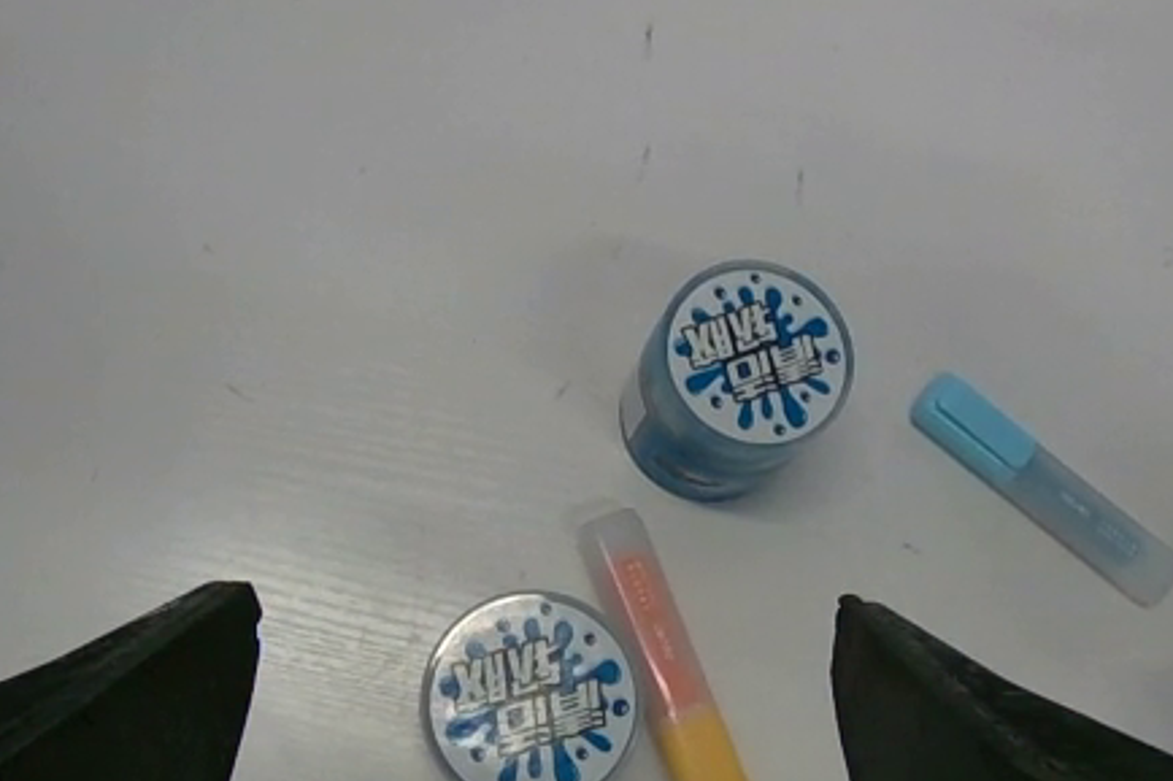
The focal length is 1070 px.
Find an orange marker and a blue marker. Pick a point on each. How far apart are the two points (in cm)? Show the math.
Orange marker: at (693, 736), depth ≈ 35.5 cm
Blue marker: at (955, 417), depth ≈ 39.7 cm
Gap in the image plane ≈ 15.0 cm
Depth gap = 39.7 − 35.5 = 4.2 cm
Straight-line distance = √(gap in the image plane² + depth gap²) = √(15.0² + 4.2²) = 15.6 cm
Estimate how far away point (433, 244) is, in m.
0.40
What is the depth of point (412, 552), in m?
0.37
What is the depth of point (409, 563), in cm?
37.1
